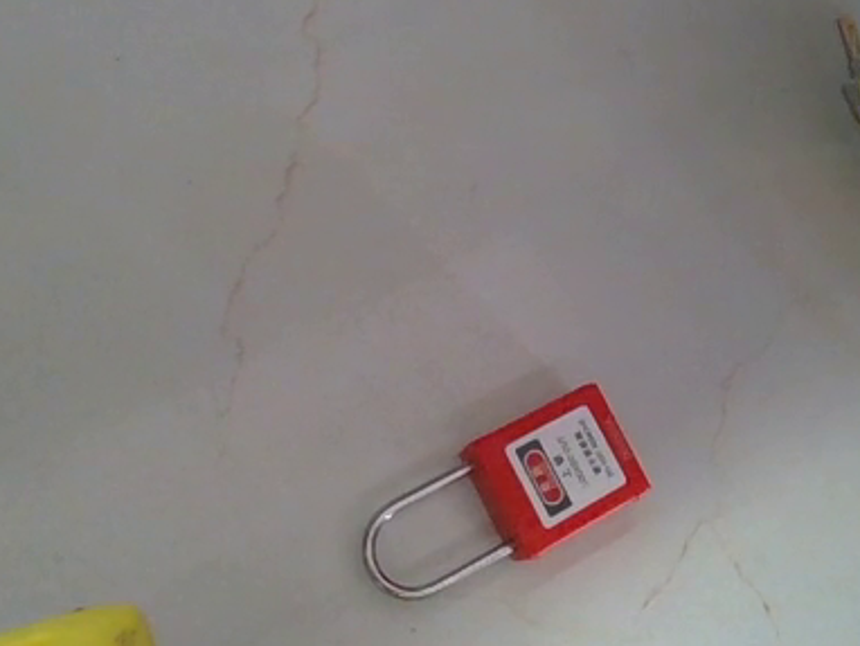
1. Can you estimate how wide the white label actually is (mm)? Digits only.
29
